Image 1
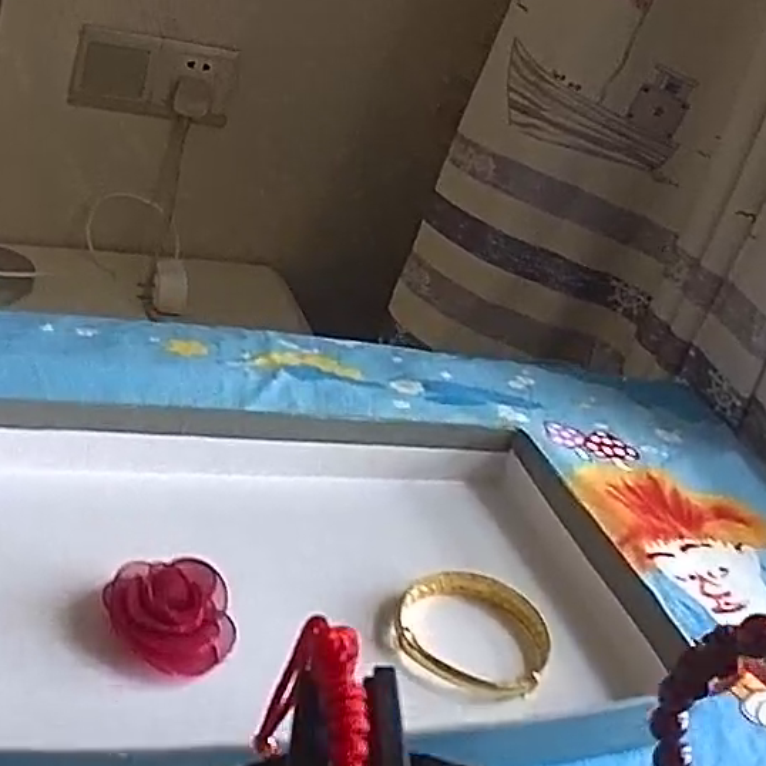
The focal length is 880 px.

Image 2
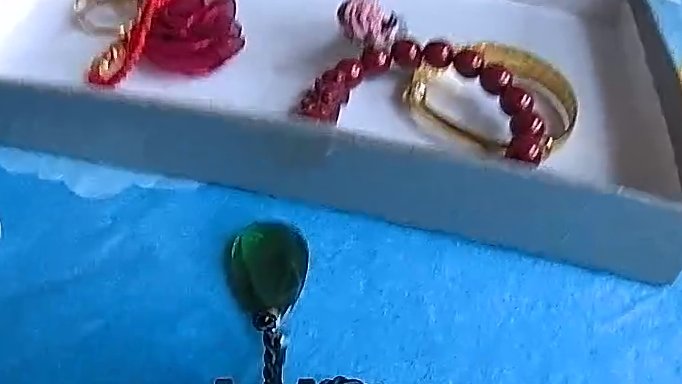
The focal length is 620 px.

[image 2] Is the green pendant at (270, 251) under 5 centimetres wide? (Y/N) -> Y.
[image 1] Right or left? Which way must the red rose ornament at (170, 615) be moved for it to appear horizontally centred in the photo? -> right
